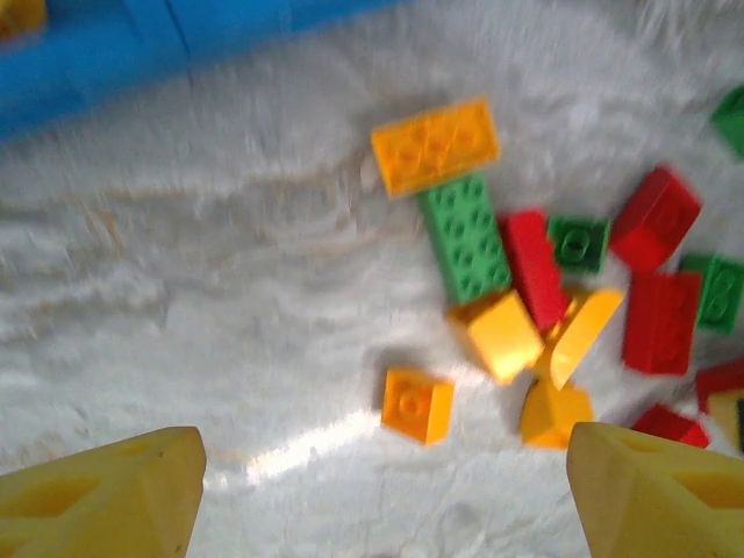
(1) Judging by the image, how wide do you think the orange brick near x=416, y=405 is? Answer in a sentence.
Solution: A grasp on the orange brick near x=416, y=405 requires a jaw opening of about 3.7 cm.
